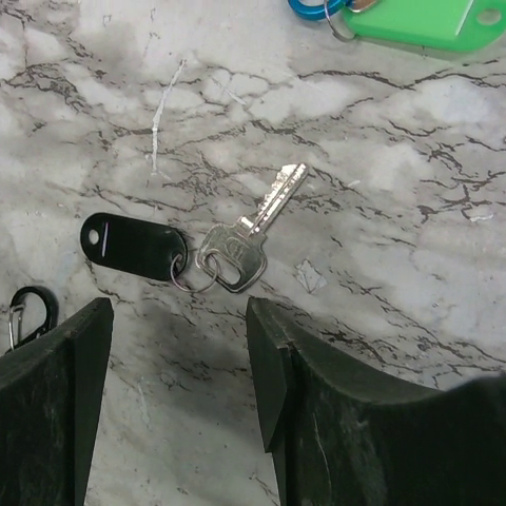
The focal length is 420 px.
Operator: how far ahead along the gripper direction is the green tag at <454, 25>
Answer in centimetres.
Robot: About 5.1 cm.
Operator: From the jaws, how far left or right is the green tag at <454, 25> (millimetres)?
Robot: 86 mm to the right.
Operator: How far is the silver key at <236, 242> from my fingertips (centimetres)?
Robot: About 3.1 cm.
